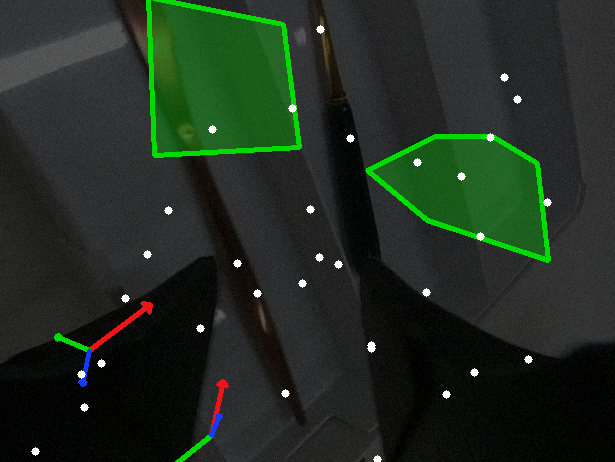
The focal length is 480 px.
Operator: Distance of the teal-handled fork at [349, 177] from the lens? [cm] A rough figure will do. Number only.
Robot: 22
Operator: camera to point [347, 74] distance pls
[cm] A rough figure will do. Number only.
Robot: 21
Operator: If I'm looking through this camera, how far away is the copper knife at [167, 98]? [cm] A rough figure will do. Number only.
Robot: 16
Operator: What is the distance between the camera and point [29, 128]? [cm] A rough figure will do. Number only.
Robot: 14
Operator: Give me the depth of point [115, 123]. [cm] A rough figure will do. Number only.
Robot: 16
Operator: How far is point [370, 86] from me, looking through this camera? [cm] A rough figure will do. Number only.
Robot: 22
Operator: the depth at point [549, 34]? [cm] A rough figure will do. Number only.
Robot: 26
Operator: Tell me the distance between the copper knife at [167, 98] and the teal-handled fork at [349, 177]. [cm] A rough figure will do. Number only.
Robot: 9
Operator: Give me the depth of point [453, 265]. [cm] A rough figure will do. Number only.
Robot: 27
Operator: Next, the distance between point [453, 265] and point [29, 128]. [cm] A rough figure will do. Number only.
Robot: 21
